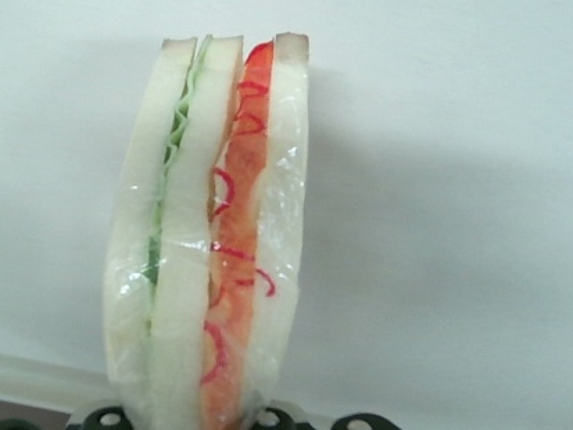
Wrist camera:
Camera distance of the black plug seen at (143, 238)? I can't find the black plug in this picture.
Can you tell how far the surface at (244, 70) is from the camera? 5.3 inches
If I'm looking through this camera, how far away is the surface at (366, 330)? 10.6 inches
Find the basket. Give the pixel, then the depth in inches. I can't see the basket here.
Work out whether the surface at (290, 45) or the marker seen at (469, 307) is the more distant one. I'd need a view that shows the marker, and this one doesn't.
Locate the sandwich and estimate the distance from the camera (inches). (211, 265), 4.4 inches
